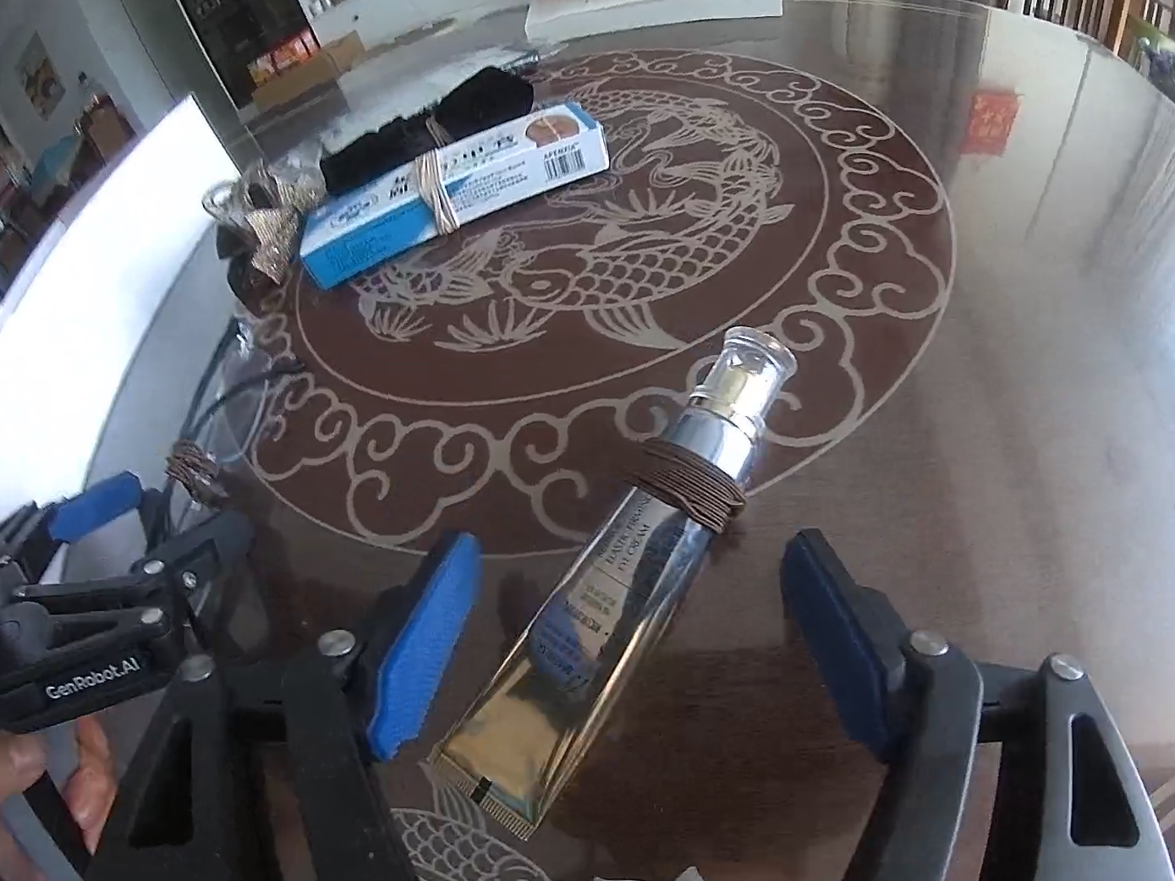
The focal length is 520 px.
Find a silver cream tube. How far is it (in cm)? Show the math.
Location: (619, 599)
Edges: (586, 546), (678, 608)
Apparent size = √((678 − 586)² + (608 − 546)²) = 111 px
Real size ≈ 2.5 cm
Depth = focal length × real size / apparent size = 520 × 2.5 / 111 = 11.7 cm
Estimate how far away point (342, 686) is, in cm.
6.1
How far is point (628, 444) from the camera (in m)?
0.148
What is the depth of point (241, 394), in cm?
19.0
